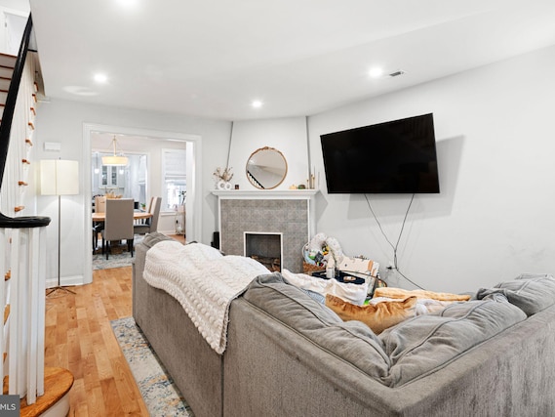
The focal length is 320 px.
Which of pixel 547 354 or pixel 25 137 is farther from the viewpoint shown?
pixel 25 137

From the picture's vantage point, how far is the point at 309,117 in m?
5.01

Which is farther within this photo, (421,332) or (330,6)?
(330,6)

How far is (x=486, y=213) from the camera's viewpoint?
3136mm

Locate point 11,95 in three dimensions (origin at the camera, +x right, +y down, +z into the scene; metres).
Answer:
(-1.59, -0.68, 1.87)

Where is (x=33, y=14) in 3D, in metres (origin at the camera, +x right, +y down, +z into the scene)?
(-1.65, -1.31, 2.12)

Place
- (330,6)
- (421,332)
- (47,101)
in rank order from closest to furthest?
1. (421,332)
2. (330,6)
3. (47,101)

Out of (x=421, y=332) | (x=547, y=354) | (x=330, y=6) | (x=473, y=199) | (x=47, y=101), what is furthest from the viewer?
(x=47, y=101)

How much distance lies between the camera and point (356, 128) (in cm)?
394

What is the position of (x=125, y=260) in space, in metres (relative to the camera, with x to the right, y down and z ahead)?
(-2.64, 0.90, 5.50)

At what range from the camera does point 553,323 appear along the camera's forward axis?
4.26 ft

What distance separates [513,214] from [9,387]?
147 inches

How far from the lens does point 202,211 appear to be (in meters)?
5.11

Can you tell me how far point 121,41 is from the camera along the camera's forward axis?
251 cm

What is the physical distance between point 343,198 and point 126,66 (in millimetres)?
3052

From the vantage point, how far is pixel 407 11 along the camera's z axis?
2.19 metres

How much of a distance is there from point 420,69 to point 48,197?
178 inches

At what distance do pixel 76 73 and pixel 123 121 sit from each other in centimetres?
127

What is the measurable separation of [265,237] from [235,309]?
3884 mm

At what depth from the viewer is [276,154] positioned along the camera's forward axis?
5.11 metres

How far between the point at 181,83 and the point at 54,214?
2.35 metres

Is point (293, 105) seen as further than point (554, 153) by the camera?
Yes

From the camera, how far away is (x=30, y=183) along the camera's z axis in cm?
363
